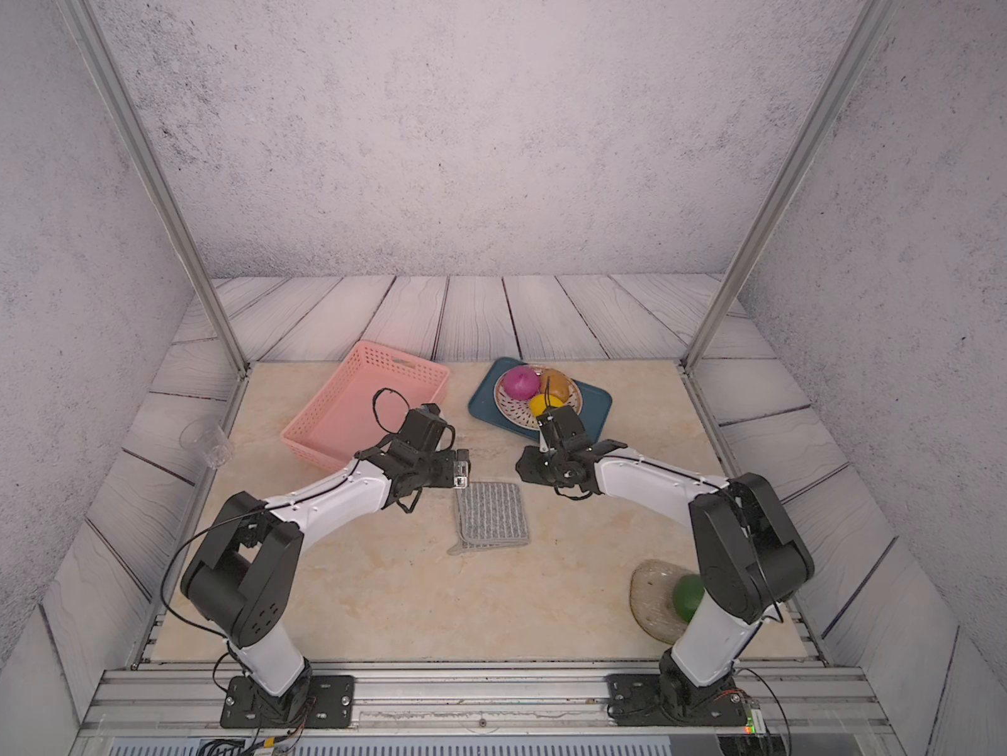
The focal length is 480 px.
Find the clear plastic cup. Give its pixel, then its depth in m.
(208, 438), 1.048 m
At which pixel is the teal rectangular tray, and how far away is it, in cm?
(483, 404), 114.3 cm
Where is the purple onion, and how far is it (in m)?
(519, 383), 1.109 m
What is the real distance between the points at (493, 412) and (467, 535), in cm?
30.3
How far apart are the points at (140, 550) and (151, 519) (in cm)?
5.8
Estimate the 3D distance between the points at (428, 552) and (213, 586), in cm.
49.9
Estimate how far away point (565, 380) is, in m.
1.143
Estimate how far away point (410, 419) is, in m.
0.720
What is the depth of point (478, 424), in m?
1.113
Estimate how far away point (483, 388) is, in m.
1.171
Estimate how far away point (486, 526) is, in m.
0.923
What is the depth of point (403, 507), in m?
0.736
